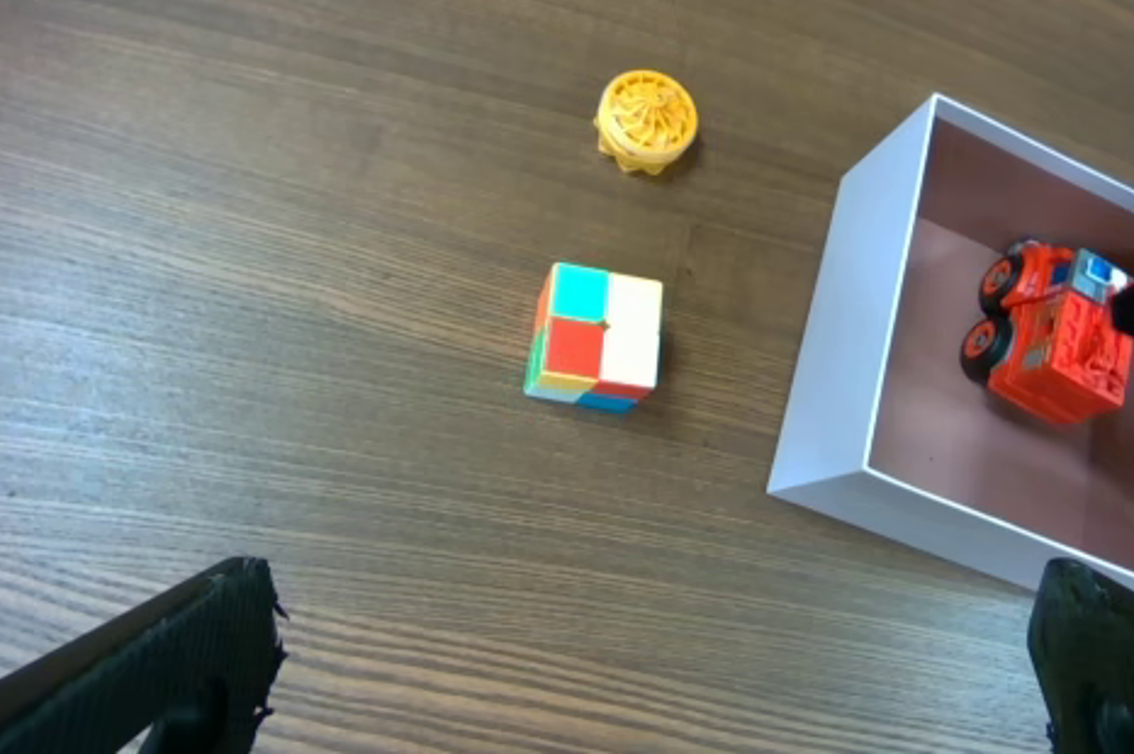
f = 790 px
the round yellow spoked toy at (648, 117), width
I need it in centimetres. about 5 centimetres
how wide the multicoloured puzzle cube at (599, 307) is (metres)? about 0.05 metres
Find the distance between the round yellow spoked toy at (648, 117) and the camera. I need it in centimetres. about 41 centimetres
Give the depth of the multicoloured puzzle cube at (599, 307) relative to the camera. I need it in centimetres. about 34 centimetres
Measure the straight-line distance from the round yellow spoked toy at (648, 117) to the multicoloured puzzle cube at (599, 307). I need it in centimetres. about 12 centimetres
